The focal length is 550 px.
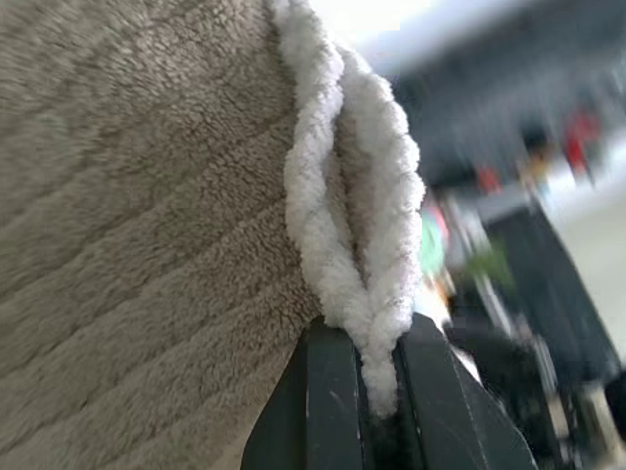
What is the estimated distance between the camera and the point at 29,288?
110mm

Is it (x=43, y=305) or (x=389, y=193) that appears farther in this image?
(x=43, y=305)

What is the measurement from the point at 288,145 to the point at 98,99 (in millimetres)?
38

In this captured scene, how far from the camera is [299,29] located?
102 millimetres

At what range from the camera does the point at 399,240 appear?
0.265 feet

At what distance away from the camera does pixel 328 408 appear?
65 mm

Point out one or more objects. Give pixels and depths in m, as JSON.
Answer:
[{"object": "white edging", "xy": [345, 219], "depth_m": 0.090}]

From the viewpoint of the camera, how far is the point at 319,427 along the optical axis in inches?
2.49

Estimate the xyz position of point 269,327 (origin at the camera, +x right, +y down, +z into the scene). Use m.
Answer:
(-0.008, 0.017, 0.099)

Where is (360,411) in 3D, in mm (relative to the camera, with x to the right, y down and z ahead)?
(6, 22, 67)

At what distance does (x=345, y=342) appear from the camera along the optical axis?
0.241 ft

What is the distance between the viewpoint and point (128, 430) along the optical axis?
102 millimetres

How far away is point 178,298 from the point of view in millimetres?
104

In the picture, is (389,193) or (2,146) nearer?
(389,193)

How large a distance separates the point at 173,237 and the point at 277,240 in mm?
21

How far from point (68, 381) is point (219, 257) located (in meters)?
0.04

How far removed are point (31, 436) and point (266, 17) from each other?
0.10 metres
